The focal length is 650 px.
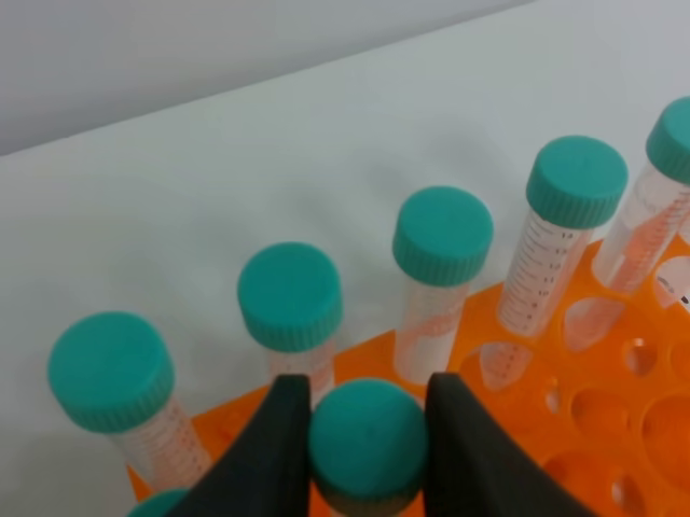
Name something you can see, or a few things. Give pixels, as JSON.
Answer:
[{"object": "test tube", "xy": [368, 439]}]

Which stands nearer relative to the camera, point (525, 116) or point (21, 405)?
point (21, 405)

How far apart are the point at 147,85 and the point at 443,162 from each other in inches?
6.93

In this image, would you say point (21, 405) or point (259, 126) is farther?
point (259, 126)

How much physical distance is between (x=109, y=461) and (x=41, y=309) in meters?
0.084

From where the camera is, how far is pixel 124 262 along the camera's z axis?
318mm

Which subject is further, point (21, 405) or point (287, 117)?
point (287, 117)

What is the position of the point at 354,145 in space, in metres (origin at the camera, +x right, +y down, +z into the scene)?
(0.006, -0.062, 0.372)

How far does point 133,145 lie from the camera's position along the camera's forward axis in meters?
0.366

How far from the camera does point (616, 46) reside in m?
0.423

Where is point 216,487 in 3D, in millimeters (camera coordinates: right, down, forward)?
(-15, 27, 76)

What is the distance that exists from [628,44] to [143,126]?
1.004ft

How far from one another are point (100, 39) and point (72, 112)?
0.048 meters

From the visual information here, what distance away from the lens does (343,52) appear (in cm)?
42.4

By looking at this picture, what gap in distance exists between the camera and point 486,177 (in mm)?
357

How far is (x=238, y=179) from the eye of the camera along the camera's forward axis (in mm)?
354

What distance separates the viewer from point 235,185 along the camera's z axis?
351 millimetres

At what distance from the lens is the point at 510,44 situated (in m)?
0.425
